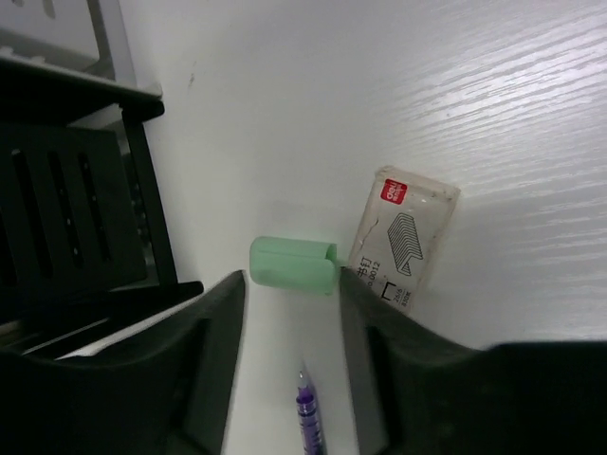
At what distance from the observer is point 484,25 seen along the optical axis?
5.33 inches

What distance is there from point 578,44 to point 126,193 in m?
0.20

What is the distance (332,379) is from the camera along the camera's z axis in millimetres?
182

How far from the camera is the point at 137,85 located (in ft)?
0.68

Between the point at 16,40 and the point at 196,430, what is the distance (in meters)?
0.18

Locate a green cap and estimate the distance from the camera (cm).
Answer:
(293, 263), 16.5 cm

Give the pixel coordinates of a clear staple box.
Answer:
[402,237]

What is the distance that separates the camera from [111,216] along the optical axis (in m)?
0.18

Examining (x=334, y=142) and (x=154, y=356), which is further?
(x=334, y=142)

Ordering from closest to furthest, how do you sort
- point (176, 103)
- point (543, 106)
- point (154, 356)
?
point (154, 356)
point (543, 106)
point (176, 103)

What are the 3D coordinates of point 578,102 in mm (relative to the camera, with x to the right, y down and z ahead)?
(94, -44, 127)

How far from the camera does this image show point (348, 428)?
0.298 ft

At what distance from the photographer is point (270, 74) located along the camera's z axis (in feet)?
0.57

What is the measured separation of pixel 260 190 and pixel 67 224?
0.282ft

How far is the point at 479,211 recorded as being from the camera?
14.5cm

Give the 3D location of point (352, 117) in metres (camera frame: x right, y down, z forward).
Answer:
(0.020, -0.048, 0.160)

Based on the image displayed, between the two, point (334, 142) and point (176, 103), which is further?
point (176, 103)

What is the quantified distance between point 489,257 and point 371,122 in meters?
0.07

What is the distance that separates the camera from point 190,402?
67 mm
